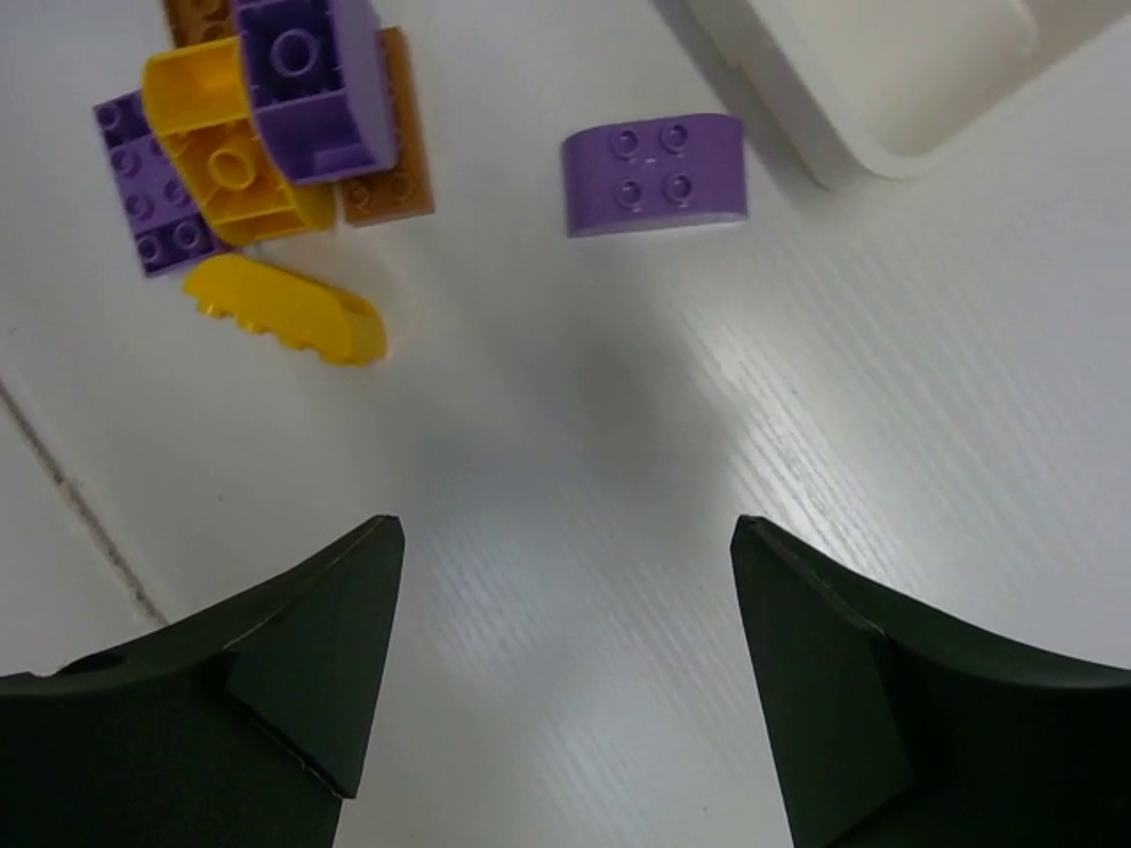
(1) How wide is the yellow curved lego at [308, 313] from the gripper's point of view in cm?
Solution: 2.2 cm
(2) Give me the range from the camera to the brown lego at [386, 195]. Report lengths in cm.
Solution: 24.3 cm
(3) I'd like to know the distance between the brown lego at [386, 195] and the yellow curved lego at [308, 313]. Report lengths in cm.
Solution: 5.1 cm
